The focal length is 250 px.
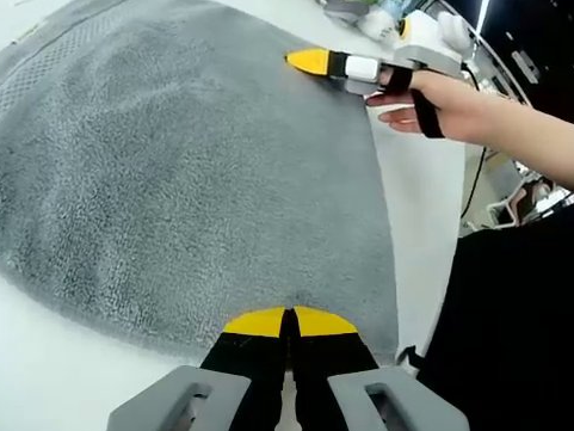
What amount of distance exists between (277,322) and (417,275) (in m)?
0.153

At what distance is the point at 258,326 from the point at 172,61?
18.0cm

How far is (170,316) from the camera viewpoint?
9.7cm

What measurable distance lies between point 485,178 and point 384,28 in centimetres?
421.2

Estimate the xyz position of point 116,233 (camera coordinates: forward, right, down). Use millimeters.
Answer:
(97, -79, 10)

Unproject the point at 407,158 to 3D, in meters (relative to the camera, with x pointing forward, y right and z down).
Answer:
(0.281, 0.148, -0.069)

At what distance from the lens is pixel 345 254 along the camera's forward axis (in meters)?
0.151

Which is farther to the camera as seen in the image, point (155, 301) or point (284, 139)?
point (284, 139)

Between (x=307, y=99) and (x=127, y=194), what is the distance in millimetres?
163

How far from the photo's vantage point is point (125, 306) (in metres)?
0.089

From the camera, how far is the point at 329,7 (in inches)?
17.94

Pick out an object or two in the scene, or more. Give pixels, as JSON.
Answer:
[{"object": "white table", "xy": [0, 393]}]

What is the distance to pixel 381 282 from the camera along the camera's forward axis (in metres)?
0.155

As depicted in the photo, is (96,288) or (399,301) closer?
(96,288)

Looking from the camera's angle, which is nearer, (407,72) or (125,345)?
(125,345)

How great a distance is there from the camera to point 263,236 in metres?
0.133

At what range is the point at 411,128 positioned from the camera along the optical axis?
0.247 meters

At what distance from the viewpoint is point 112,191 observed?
101 millimetres
